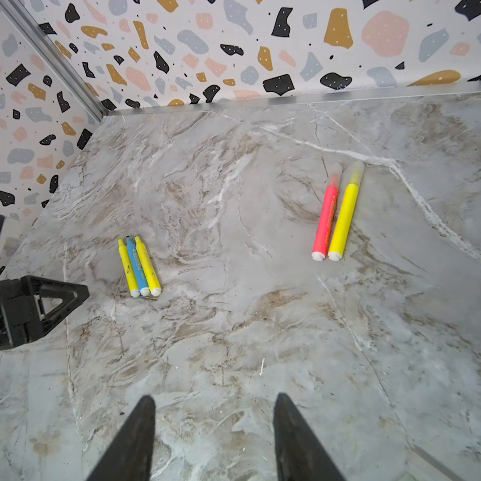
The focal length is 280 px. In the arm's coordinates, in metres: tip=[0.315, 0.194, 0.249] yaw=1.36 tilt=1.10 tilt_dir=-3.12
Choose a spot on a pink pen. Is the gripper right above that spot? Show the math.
Pink pen: at (330, 198)
Where the gripper would land: (310, 433)
Error right in the picture ≈ 0.074 m
Error up in the picture ≈ 0.239 m
Picture right, in the arm's axes = (cos(yaw), sin(yaw)) = (cos(1.36), sin(1.36)) = (0.209, 0.978)
Picture up, in the arm's axes = (-sin(yaw), cos(yaw)) = (-0.978, 0.209)
Move = error right × picture right + error up × picture up = 0.074 × (0.209, 0.978) + 0.239 × (-0.978, 0.209) = (-0.218, 0.122) m
Goal = tip + move = (0.315, 0.194) + (-0.218, 0.122) = (0.097, 0.316) m
Length of the move = √((-0.218)² + 0.122²) = 0.250 m
Lined up (within 0.02 m)? 0.250 ≥ 0.02, so no
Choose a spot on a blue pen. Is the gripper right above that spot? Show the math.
Blue pen: at (131, 243)
Where the gripper would land: (310, 433)
Error right in the picture ≈ -0.242 m
Error up in the picture ≈ 0.261 m
Picture right, in the arm's axes = (cos(yaw), sin(yaw)) = (cos(1.36), sin(1.36)) = (0.209, 0.978)
Picture up, in the arm's axes = (-sin(yaw), cos(yaw)) = (-0.978, 0.209)
Move = error right × picture right + error up × picture up = -0.242 × (0.209, 0.978) + 0.261 × (-0.978, 0.209) = (-0.306, -0.182) m
Goal = tip + move = (0.315, 0.194) + (-0.306, -0.182) = (0.009, 0.012) m
Length of the move = √((-0.306)² + (-0.182)²) = 0.356 m
Lined up (within 0.02 m)? 0.356 ≥ 0.02, so no
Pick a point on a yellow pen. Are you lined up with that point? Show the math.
Yellow pen: at (353, 187)
Where the gripper would land: (310, 433)
Error right in the picture ≈ 0.102 m
Error up in the picture ≈ 0.244 m
Picture right, in the arm's axes = (cos(yaw), sin(yaw)) = (cos(1.36), sin(1.36)) = (0.209, 0.978)
Picture up, in the arm's axes = (-sin(yaw), cos(yaw)) = (-0.978, 0.209)
Move = error right × picture right + error up × picture up = 0.102 × (0.209, 0.978) + 0.244 × (-0.978, 0.209) = (-0.217, 0.151) m
Goal = tip + move = (0.315, 0.194) + (-0.217, 0.151) = (0.098, 0.345) m
Length of the move = √((-0.217)² + 0.151²) = 0.264 m
Lined up (within 0.02 m)? 0.264 ≥ 0.02, so no
